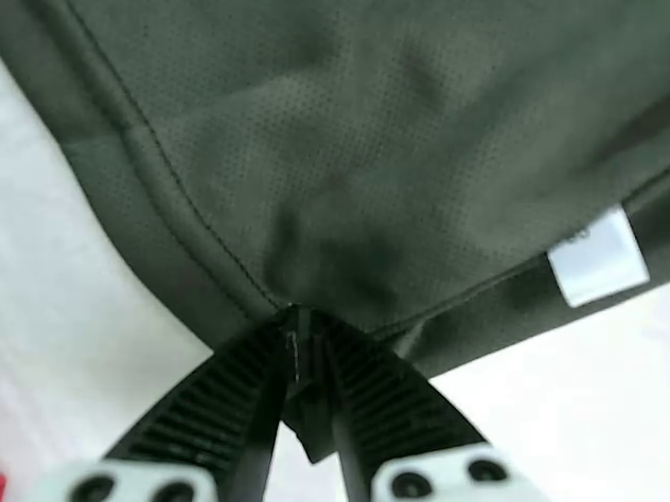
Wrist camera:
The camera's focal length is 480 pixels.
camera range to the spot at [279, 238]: 11 cm
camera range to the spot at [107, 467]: 7 cm
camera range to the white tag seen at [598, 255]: 11 cm
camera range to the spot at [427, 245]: 11 cm
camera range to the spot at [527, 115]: 10 cm
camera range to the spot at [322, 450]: 13 cm
